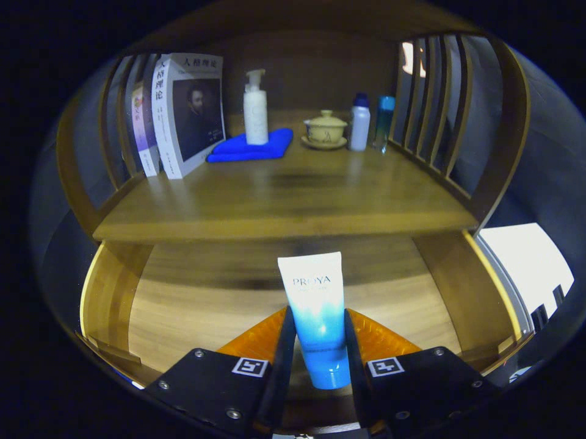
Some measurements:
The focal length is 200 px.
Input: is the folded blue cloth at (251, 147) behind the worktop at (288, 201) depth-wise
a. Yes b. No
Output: a
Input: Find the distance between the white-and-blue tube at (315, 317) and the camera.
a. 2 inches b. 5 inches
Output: b
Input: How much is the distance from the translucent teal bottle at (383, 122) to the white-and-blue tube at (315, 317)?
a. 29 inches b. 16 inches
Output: b
